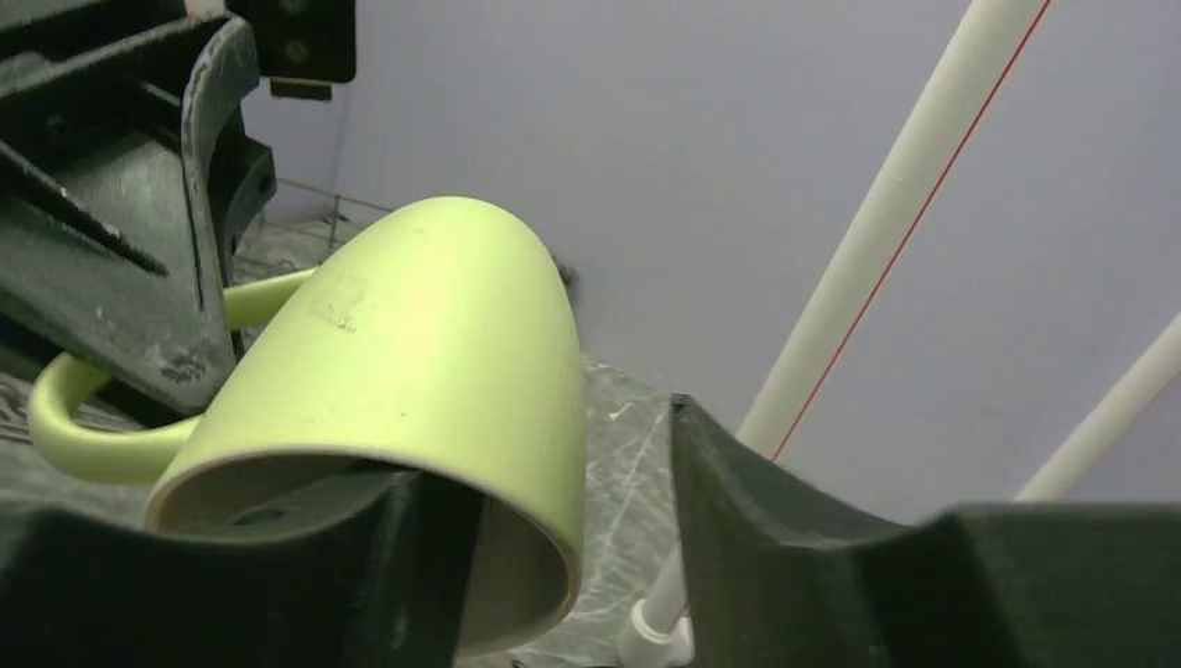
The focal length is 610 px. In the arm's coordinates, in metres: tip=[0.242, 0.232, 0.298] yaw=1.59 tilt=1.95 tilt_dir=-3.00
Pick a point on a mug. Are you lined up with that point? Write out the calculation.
Mug: pixel (411, 362)
Where the gripper would land if lowered straight down: (578, 406)
Error right in the image ≈ -0.036 m
Error up in the image ≈ -0.030 m (measured in the arm's xy plane; from this camera angle, the point appears above the landing spot)
Image right, in the arm's axes = (cos(yaw), sin(yaw)) = (cos(1.59), sin(1.59)) = (-0.019, 1.000)
Image up, in the arm's axes = (-sin(yaw), cos(yaw)) = (-1.000, -0.019)
Move = error right × image right + error up × image up = -0.036 × (-0.019, 1.000) + (-0.030) × (-1.000, -0.019) = (0.031, -0.035) m
Goal = tip + move = (0.242, 0.232) + (0.031, -0.035) = (0.273, 0.197) m
Distance to move = √(0.031² + (-0.035)²) = 0.047 m
Lined up (within 0.02 m)? 0.047 ≥ 0.02, so no
